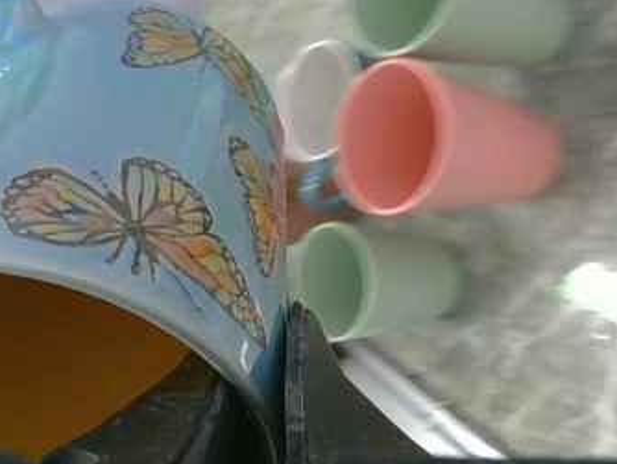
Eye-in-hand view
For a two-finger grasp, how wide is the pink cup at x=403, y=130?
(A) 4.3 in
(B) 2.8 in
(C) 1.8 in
B
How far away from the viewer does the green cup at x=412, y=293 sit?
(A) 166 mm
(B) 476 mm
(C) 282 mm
B
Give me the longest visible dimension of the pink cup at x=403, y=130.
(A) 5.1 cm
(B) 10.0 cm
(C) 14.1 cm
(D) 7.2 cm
C
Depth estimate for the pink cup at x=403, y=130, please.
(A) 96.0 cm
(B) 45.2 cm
B
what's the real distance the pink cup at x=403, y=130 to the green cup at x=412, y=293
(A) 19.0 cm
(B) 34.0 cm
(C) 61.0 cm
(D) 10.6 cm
D
